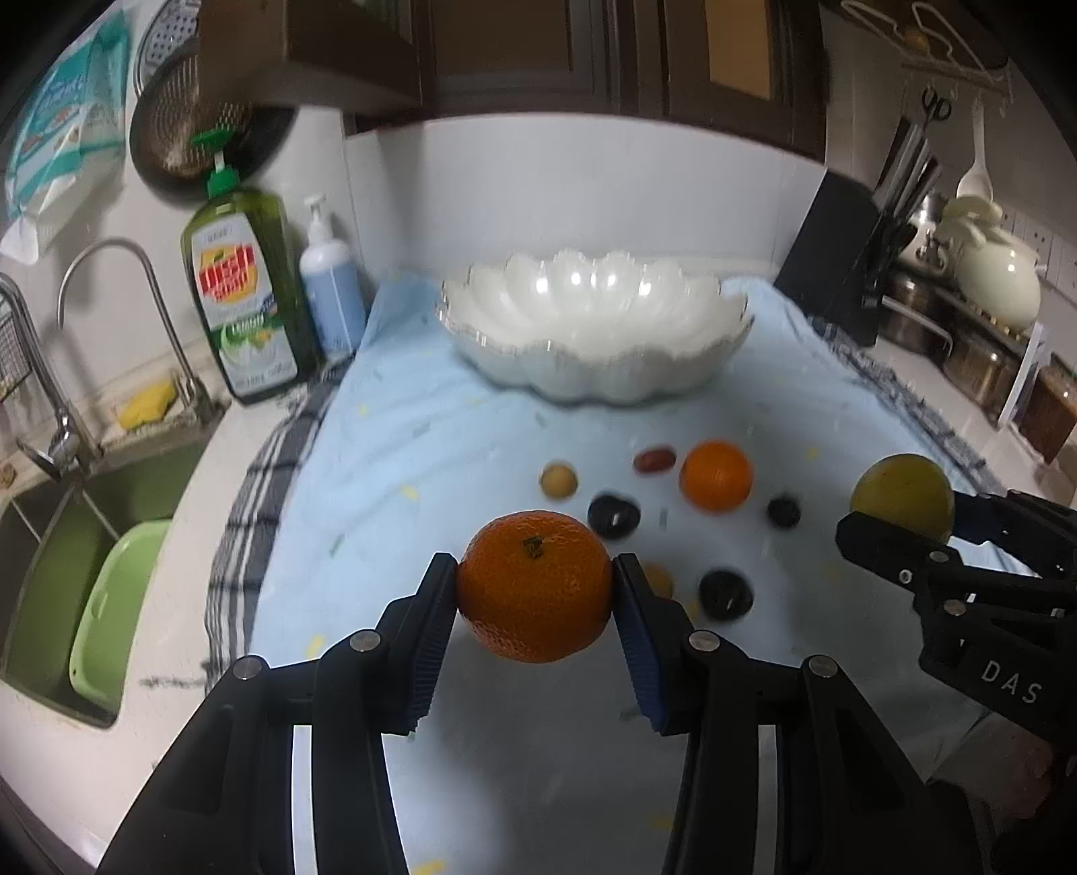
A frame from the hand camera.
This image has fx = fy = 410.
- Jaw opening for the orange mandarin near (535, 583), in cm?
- 4.1 cm
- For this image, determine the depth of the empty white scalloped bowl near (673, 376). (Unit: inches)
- 10.8 in
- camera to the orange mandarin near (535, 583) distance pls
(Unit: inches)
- 3.8 in
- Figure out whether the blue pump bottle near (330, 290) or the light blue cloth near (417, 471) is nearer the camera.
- the light blue cloth
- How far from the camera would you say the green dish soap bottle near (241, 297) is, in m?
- 0.293 m
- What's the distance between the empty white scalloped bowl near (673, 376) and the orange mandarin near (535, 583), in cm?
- 21.9 cm
